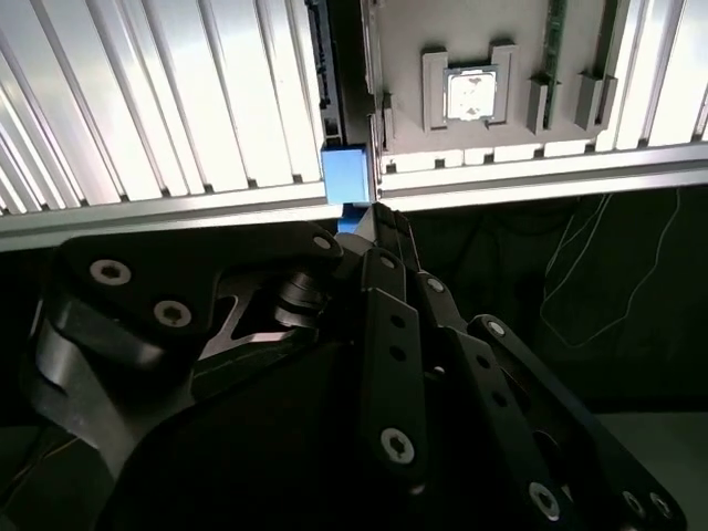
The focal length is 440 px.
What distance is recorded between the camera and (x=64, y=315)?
69mm

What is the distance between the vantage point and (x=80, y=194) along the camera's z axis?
389mm

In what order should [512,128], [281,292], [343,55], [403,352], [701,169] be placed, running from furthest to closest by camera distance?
[701,169], [512,128], [343,55], [281,292], [403,352]

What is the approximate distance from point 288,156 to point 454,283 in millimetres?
1155

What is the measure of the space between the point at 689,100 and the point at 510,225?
102.5 cm

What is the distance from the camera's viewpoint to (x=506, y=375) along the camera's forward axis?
0.104 meters

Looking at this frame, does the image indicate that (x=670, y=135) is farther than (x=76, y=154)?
No

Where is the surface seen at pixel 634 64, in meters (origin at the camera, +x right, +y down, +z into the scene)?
(0.204, -0.144, 0.313)

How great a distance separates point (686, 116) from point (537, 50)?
5.33 inches

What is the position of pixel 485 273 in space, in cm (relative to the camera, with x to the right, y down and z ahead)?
(43.0, 3.4, 142.0)

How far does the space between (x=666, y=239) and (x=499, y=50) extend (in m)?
1.367

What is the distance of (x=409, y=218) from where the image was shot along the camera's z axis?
1310mm

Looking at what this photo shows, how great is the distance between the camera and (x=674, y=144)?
34.4 centimetres

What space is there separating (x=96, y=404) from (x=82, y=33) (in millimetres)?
348

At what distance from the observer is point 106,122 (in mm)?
352

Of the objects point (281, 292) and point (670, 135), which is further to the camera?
point (670, 135)

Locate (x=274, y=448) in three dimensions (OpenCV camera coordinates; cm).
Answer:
(-1.2, 2.8, 6.6)

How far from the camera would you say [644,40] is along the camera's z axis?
0.998 feet

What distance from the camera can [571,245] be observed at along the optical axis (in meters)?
1.361

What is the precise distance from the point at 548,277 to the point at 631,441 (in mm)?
814

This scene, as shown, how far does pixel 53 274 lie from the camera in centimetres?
7.0

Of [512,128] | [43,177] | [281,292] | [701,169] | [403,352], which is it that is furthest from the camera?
[43,177]

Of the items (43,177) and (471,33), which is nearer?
(471,33)
